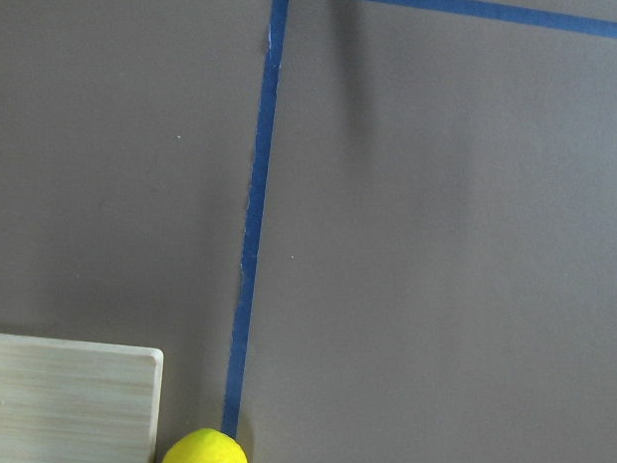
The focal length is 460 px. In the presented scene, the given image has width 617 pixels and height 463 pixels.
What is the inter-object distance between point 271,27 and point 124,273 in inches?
6.95

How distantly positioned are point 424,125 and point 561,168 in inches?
3.70

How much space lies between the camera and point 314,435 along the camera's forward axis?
29.0 cm

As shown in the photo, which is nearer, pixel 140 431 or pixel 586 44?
pixel 140 431

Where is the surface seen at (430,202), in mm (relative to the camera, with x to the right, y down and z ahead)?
(77, -18, 291)

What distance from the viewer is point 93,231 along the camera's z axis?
28.2 cm

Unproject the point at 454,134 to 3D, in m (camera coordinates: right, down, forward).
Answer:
(0.092, -0.061, 0.291)

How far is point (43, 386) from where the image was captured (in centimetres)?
26.7

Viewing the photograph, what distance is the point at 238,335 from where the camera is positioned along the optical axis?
28.6cm

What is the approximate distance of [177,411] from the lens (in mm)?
285

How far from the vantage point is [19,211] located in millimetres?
279

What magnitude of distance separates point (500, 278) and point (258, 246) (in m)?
0.16

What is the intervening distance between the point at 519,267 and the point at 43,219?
0.30 meters

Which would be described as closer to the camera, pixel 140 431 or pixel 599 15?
pixel 140 431

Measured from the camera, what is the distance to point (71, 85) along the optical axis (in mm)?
280

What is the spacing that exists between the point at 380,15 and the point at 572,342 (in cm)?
24.3

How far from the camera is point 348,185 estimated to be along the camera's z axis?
11.36 inches

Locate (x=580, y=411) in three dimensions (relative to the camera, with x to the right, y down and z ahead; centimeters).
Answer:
(17.7, 11.8, 29.9)

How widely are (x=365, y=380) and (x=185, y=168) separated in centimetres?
17.4

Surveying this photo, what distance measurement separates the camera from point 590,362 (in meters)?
0.30

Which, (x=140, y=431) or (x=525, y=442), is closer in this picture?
(x=140, y=431)
